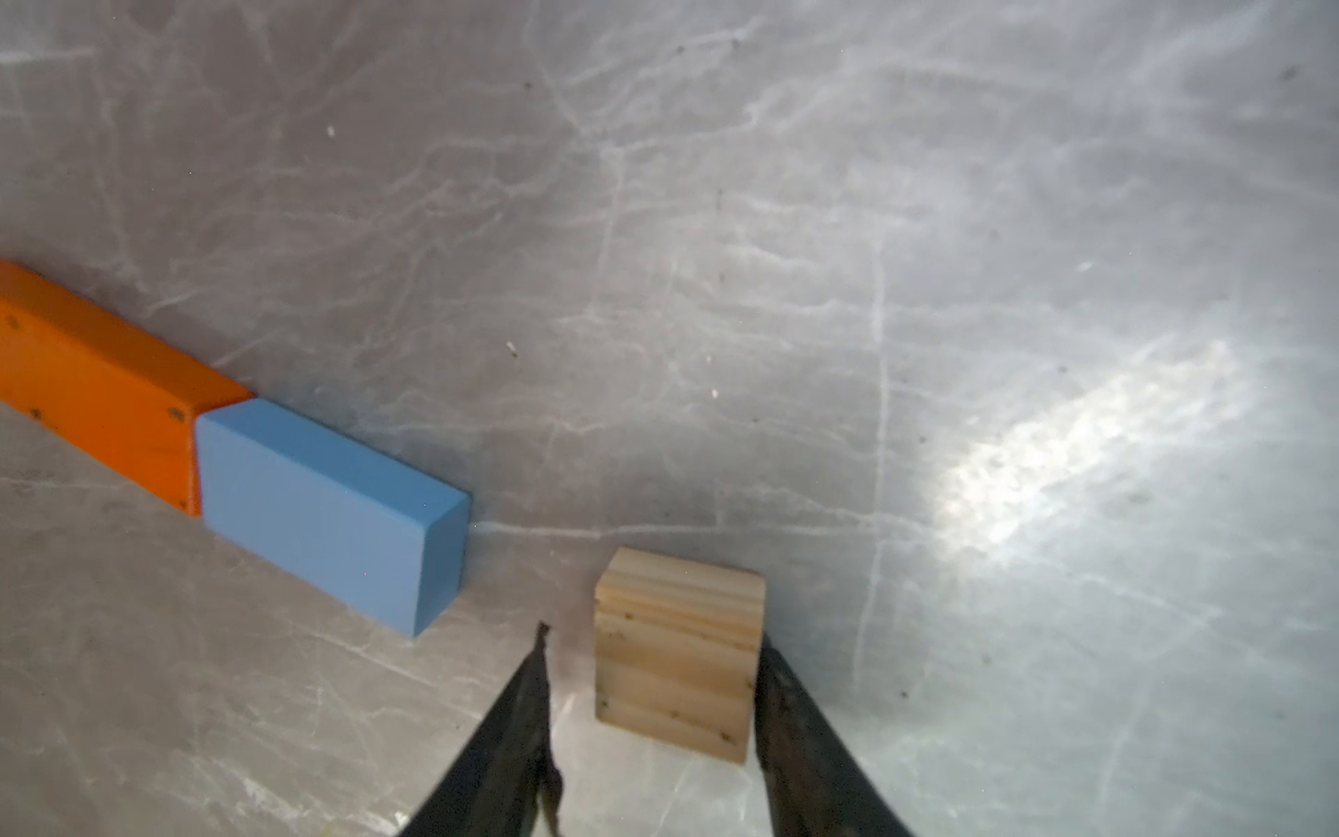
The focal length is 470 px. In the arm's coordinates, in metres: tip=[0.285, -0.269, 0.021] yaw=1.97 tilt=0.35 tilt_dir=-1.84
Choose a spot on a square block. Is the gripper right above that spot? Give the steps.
Square block: at (677, 653)
Going straight down, the gripper lands at: (656, 676)
Error right in the image ≈ 0.006 m
Error up in the image ≈ 0.012 m
Image right, in the arm's axes = (cos(yaw), sin(yaw)) = (cos(1.97), sin(1.97)) = (-0.389, 0.921)
Image up, in the arm's axes = (-sin(yaw), cos(yaw)) = (-0.921, -0.389)
Move = error right × image right + error up × image up = 0.006 × (-0.389, 0.921) + 0.012 × (-0.921, -0.389) = (-0.013, 0.001) m
Target = tip + move = (0.285, -0.269) + (-0.013, 0.001) = (0.272, -0.268) m
Distance to move = √((-0.013)² + 0.001²) = 0.013 m
Lined up (within 0.02 m)? 0.013 < 0.02, so yes
